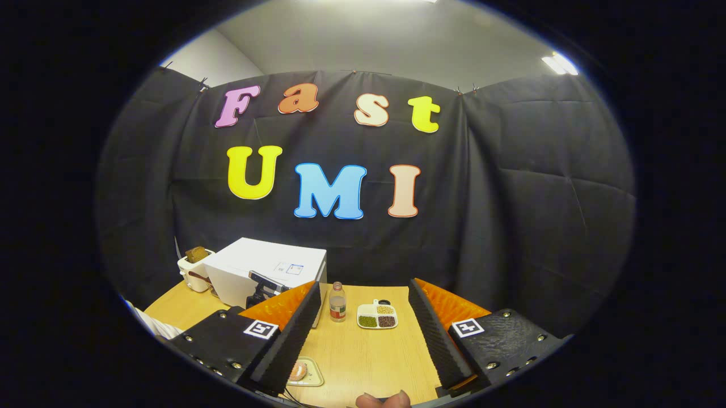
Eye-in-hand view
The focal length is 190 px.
Q: How far away does the spot at pixel <361, 148> sit from the point where this was shot?
A: Approximately 837 mm.
Q: Seen from the camera, which is farther off, the bottle @ <337, 302> or the spot at pixel <415, 132>?
A: The spot at pixel <415, 132>.
Q: 400 mm: is the spot at pixel <397, 315> farther than that from the camera? Write 1 for yes and 0 for no.
A: 1
Q: How far is it from the microwave @ <266, 266> over to the spot at pixel <427, 271>?
A: Approximately 796 mm.
